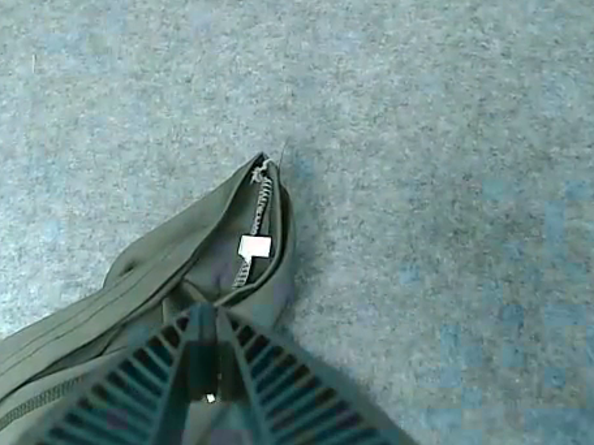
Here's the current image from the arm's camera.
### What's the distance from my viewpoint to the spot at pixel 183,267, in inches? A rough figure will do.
12

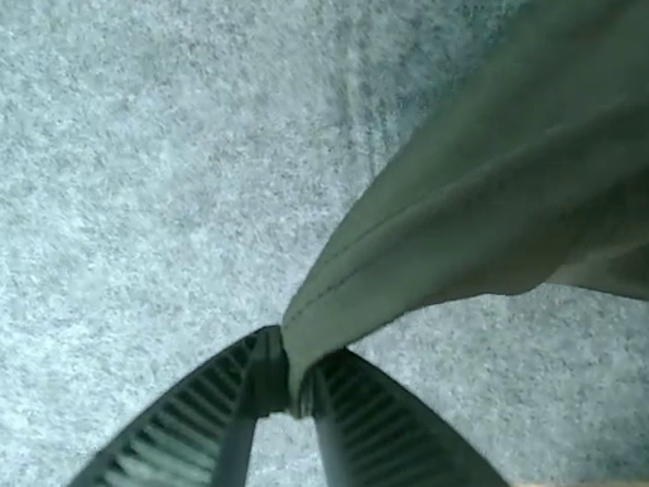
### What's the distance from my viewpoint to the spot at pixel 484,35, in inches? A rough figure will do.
7

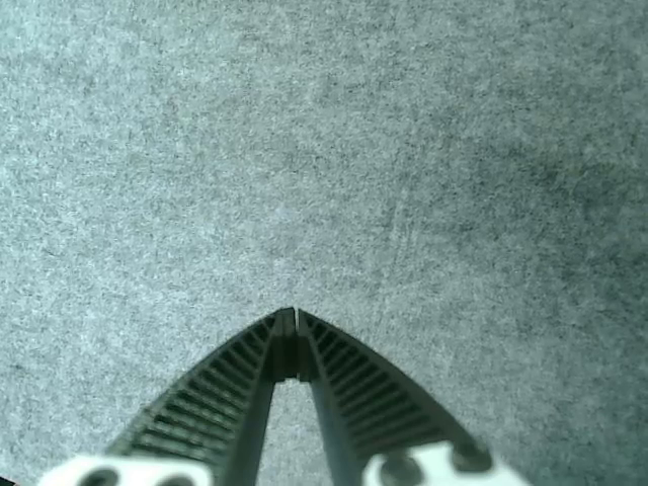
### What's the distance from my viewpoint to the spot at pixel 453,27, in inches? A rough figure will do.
10

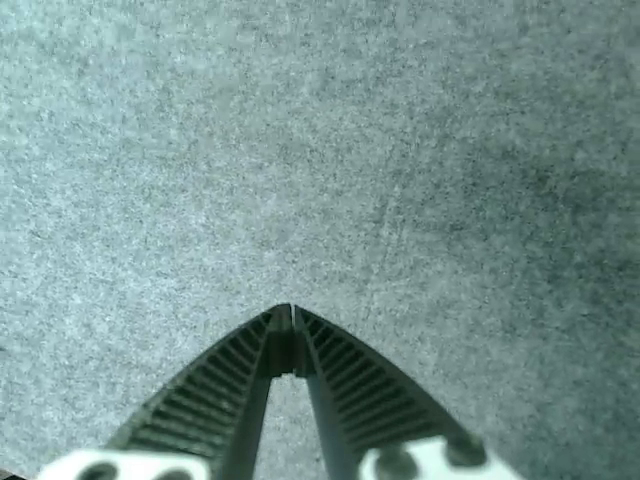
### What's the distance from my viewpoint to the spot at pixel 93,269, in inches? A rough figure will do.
12

